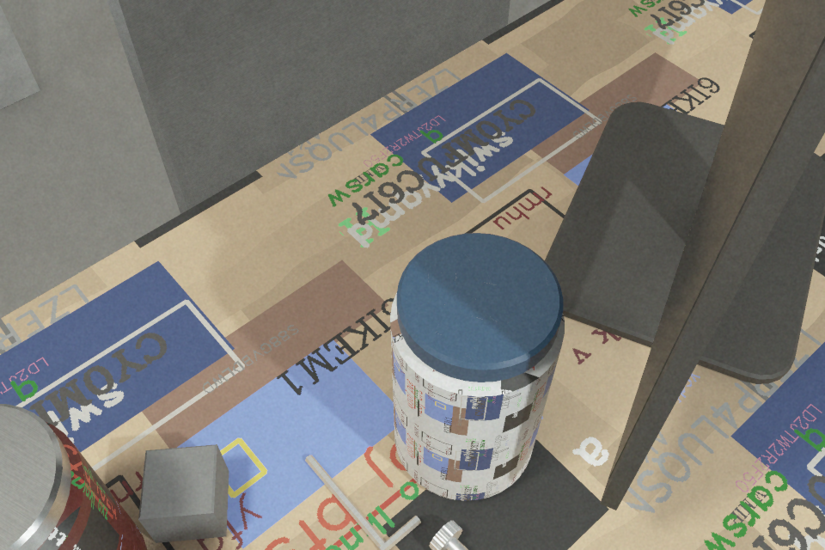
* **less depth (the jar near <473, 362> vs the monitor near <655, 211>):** jar
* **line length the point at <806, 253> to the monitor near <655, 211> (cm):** 11
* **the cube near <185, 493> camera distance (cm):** 44
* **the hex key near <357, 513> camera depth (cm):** 47
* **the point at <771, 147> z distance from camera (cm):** 21
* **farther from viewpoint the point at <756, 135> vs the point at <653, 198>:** point at <653, 198>
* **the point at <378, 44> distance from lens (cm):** 166
